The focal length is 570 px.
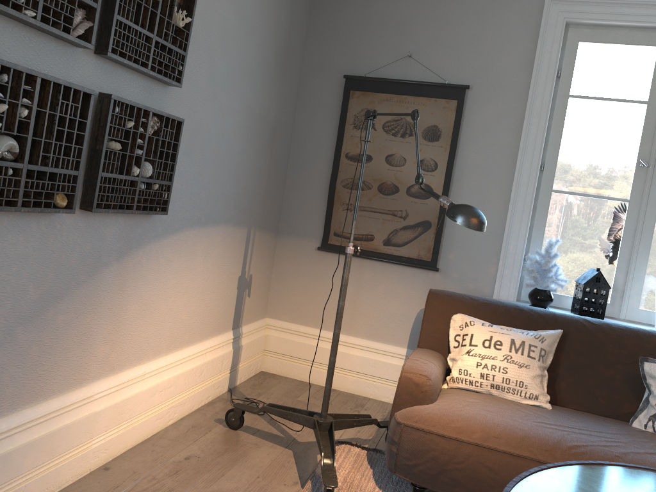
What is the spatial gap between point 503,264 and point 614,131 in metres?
0.98

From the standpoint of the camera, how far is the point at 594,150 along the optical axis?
10.8ft

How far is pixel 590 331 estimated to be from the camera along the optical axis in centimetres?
272

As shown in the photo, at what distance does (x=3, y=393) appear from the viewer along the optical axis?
5.96ft

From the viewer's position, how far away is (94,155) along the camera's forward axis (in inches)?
77.7

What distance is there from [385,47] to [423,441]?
2416mm

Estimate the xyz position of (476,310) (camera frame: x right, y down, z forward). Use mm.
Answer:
(752, 344, 2869)

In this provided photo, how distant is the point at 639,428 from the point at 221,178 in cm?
227

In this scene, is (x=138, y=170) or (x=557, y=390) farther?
(x=557, y=390)

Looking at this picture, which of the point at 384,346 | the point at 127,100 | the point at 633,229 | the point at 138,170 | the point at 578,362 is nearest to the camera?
the point at 127,100

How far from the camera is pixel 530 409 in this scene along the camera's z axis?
248 cm

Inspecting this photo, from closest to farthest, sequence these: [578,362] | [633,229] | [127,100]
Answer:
1. [127,100]
2. [578,362]
3. [633,229]

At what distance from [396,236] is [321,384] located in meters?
1.08

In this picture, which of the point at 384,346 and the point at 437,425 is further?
the point at 384,346

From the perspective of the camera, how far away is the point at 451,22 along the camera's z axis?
3.46m

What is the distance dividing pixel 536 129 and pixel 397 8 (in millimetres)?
1147

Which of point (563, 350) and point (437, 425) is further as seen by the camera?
point (563, 350)

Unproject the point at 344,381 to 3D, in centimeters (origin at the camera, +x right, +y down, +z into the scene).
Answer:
(11, 90, 367)

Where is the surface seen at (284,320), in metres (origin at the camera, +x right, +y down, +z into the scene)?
(-0.29, 0.53, 3.83)

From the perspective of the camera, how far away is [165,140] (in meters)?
2.31

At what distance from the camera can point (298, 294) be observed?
3791 millimetres

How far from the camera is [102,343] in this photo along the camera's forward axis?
2.25 meters

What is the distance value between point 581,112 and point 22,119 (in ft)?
9.55
